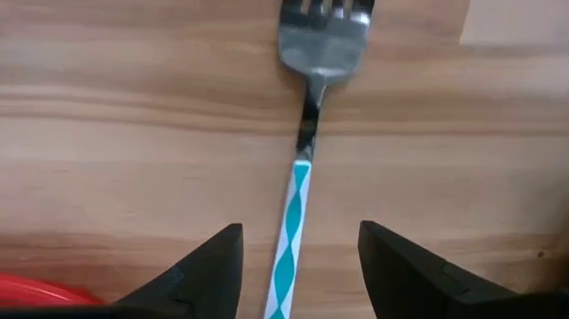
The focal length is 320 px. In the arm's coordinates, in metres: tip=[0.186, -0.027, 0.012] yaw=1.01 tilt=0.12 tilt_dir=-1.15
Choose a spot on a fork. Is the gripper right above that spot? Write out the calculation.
Fork: at (303, 149)
Where the gripper would land: (299, 201)
Error right in the image ≈ 0.001 m
Error up in the image ≈ 0.022 m
Image right, in the arm's axes = (cos(yaw), sin(yaw)) = (cos(1.01), sin(1.01)) = (0.532, 0.847)
Image up, in the arm's axes = (-sin(yaw), cos(yaw)) = (-0.847, 0.532)
Move = error right × image right + error up × image up = 0.001 × (0.532, 0.847) + 0.022 × (-0.847, 0.532) = (-0.018, 0.013) m
Goal = tip + move = (0.186, -0.027) + (-0.018, 0.013) = (0.168, -0.014) m
Distance to move = √((-0.018)² + 0.013²) = 0.022 m
Lined up (within 0.02 m)? 0.022 ≥ 0.02, so no
